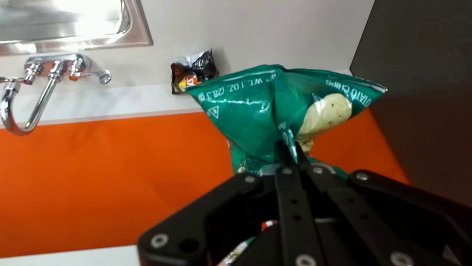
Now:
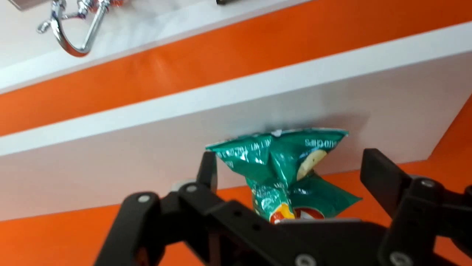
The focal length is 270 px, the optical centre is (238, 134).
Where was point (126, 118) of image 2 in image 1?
[92, 265]
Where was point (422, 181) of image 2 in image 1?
on the gripper
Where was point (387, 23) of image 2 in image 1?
hidden
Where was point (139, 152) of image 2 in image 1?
out of view
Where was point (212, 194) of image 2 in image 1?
on the gripper
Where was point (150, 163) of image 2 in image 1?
out of view
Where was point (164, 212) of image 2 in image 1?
on the gripper
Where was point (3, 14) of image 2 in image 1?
out of view
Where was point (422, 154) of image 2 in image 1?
out of view
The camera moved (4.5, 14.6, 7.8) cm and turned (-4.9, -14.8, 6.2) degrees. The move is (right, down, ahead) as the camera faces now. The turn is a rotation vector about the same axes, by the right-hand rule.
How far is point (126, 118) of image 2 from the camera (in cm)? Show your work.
Same point in image 1: (92, 265)
Lens distortion: small
Without the rotation = (92, 265) rotated by (4.9, 14.8, -6.2) degrees = (188, 237)
Disparity in y = 237 - 118 = 119 px
Pixels from centre = 237 - 134 = 103 px
Depth = (focal length * move down - pixels from centre * move ahead) / disparity = (270 * 14.6 - 103 * 7.8) / 119 = (3942 - 803.4) / 119 = 3138.6 / 119 = 26.4 cm
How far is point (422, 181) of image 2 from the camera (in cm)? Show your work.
Same point in image 1: it moves with the camera, so can't triangulate
Depth ≈ 11.7 cm
